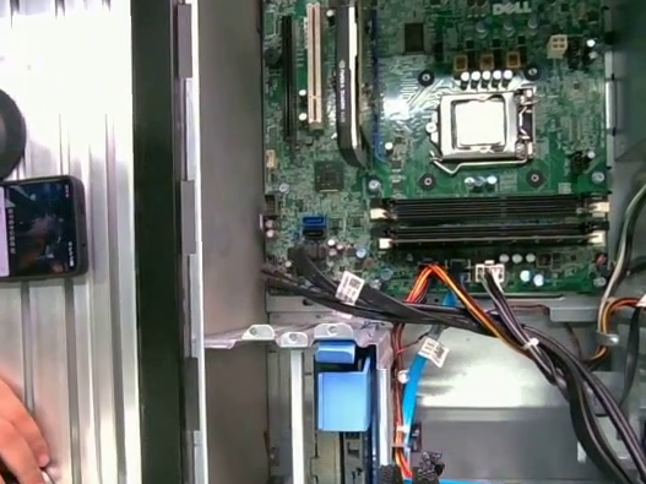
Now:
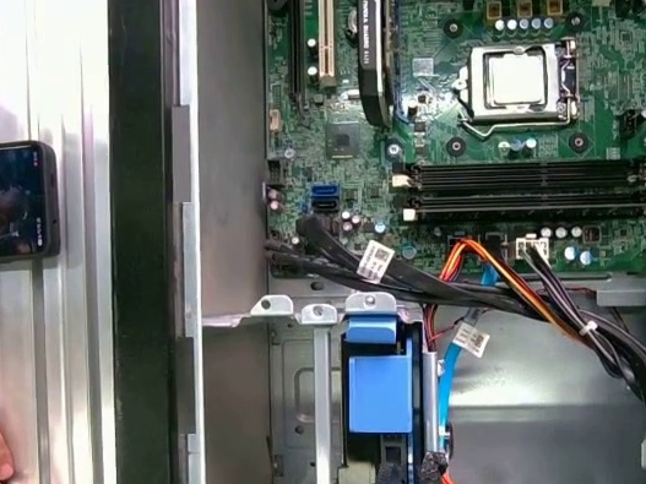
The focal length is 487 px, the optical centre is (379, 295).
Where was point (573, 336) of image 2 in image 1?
[517, 350]
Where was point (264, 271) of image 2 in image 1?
[261, 290]
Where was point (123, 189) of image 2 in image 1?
[144, 246]
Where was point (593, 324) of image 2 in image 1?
[535, 340]
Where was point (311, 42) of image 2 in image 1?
[302, 92]
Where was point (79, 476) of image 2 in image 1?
[105, 463]
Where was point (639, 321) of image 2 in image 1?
[588, 334]
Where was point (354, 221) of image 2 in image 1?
[339, 247]
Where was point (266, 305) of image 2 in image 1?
[254, 332]
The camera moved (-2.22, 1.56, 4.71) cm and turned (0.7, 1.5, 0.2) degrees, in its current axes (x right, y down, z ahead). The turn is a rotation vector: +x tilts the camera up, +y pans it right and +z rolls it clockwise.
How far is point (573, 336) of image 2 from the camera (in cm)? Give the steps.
Match in image 1: (517, 350)
Lens distortion: small
With the camera's turn undone = (517, 350) rotated by (-0.7, -1.5, -0.2) degrees = (504, 355)
Disparity in x = 504 - 573 = -69 px
Pixels from centre = 504 - 379 = 125 px
Depth = (focal length · move right - pixels from centre · move ahead) / disparity = (487 · (-2.22) - 125 · 4.71) / (-69) = (-1081.14 - 588.75) / (-69) = -1669.89 / (-69) = 24.2 cm
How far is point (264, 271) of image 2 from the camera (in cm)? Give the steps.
Match in image 1: (261, 290)
Lens distortion: small
With the camera's turn undone = (261, 290) rotated by (-0.7, -1.5, -0.2) degrees = (247, 296)
Disparity in y = 296 - 271 = 25 px
Pixels from centre = 296 - 295 = 1 px
Depth = (focal length · move down - pixels from centre · move ahead) / disparity = (487 · 1.56 - 1 · 4.71) / 25 = (759.72 - 4.71) / 25 = 755.01 / 25 = 30.2 cm
